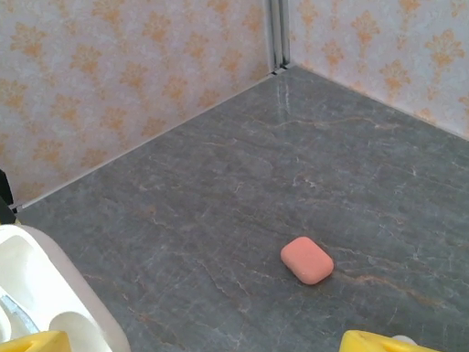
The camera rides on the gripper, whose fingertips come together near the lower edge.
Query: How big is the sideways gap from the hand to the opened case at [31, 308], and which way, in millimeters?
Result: 52 millimeters left.
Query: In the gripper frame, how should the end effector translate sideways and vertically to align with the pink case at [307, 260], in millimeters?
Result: Go 120 millimeters right and 159 millimeters down.
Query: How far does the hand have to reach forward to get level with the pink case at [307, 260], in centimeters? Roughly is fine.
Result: The pink case at [307, 260]: 28 centimeters.
